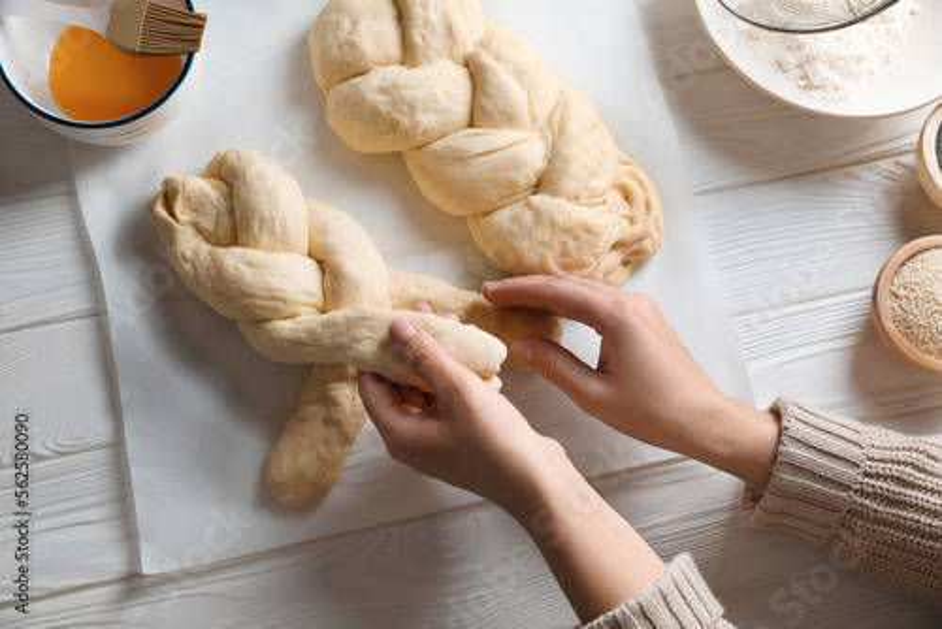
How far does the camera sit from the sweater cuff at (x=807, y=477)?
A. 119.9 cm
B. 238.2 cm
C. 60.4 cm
C
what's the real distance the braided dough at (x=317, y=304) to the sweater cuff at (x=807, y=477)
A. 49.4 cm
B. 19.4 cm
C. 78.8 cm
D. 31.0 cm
D
